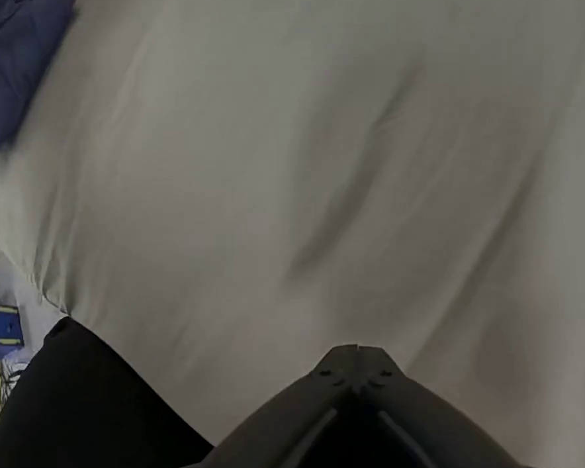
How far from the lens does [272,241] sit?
0.578 feet

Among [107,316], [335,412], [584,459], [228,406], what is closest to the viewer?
[335,412]

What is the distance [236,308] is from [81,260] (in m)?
0.129

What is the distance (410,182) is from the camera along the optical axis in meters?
0.151

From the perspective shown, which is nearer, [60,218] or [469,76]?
[469,76]

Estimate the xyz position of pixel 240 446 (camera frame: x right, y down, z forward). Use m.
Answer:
(-0.012, 0.043, 0.069)

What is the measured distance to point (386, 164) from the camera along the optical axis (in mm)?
156

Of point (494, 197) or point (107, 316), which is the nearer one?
point (494, 197)

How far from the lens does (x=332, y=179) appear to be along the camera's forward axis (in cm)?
16.5

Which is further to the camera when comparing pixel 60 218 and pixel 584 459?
pixel 60 218

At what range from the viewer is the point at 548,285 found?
0.125 metres

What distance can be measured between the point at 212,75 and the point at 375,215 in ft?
0.418

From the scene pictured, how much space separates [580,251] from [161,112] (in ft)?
0.774

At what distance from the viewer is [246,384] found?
0.564 ft

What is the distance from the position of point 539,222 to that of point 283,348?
0.123m

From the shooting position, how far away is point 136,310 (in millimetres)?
207

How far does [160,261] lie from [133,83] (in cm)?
12.9

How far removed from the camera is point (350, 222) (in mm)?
161

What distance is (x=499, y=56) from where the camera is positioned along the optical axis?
142 millimetres

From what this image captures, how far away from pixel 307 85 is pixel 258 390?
0.149 metres

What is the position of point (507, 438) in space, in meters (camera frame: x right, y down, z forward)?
(0.083, 0.086, 0.123)

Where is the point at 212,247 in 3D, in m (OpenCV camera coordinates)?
(-0.041, 0.007, 0.190)

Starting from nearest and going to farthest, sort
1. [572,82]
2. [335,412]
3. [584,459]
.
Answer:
[335,412], [584,459], [572,82]
